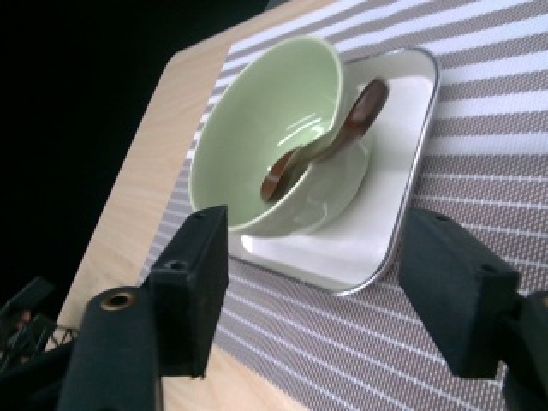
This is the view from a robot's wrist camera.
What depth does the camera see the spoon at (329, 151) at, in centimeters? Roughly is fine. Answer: 18 centimeters
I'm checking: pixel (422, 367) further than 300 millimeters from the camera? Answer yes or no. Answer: no
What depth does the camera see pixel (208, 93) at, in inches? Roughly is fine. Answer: 18 inches
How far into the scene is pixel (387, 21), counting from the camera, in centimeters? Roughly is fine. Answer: 27 centimeters
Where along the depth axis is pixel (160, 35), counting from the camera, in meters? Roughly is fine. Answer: 1.23 meters
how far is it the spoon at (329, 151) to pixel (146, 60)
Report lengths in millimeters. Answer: 1211 millimeters
